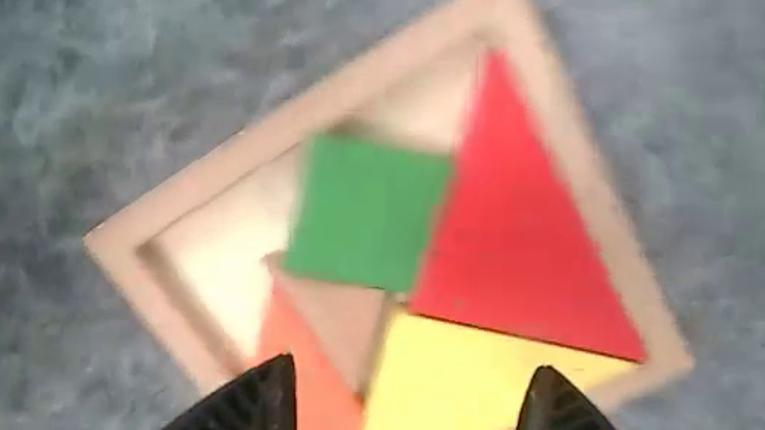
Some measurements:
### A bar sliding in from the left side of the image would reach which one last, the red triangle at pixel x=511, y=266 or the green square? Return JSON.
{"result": "the red triangle"}

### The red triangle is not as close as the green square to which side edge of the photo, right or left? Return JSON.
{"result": "left"}

